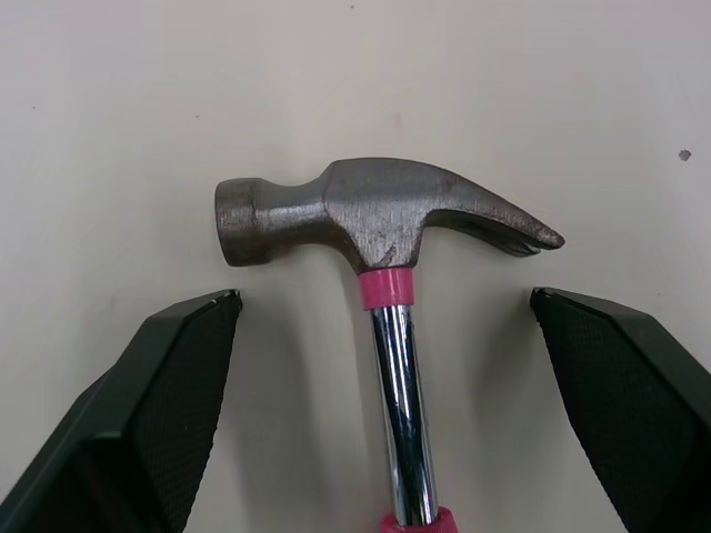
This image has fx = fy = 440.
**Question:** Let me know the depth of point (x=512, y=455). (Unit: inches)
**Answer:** approximately 4.1 inches

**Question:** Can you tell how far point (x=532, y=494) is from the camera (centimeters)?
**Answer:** approximately 10.2 centimeters

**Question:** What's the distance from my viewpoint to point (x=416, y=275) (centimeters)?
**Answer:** approximately 11.2 centimeters

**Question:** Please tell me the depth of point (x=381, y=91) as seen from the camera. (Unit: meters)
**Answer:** approximately 0.116 meters

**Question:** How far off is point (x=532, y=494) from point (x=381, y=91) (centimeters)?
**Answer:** approximately 10.8 centimeters

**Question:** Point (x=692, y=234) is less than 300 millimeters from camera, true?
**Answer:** yep

